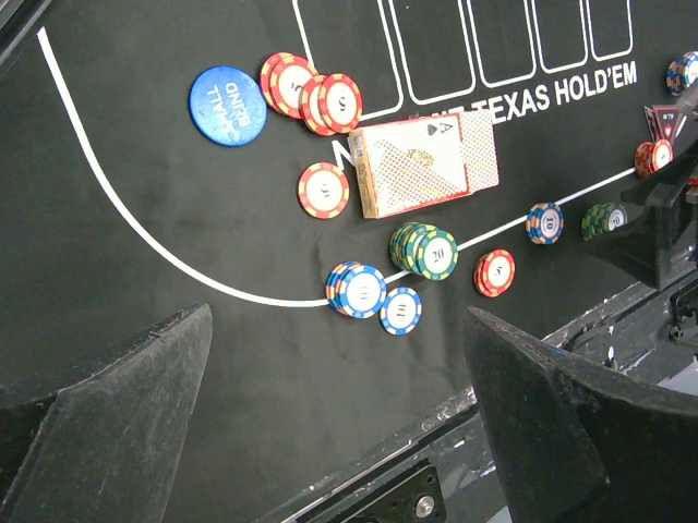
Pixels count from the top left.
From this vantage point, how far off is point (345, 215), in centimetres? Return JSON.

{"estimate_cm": 32.1}

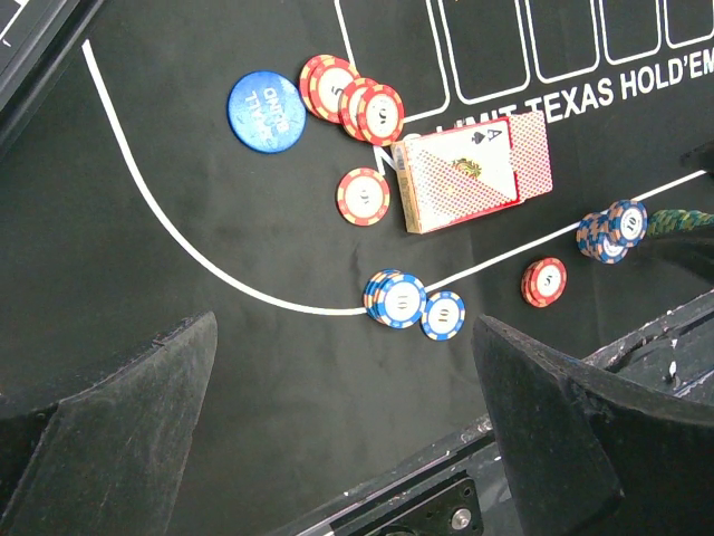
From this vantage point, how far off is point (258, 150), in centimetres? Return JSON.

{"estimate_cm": 27.5}

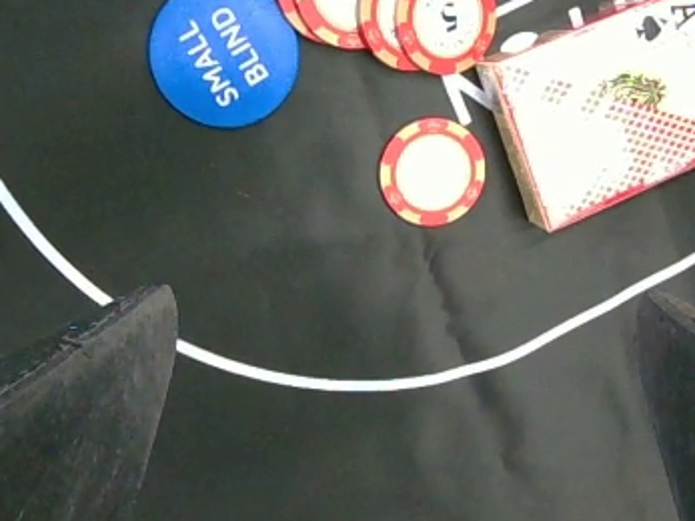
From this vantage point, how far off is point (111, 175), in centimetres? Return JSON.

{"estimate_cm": 27.2}

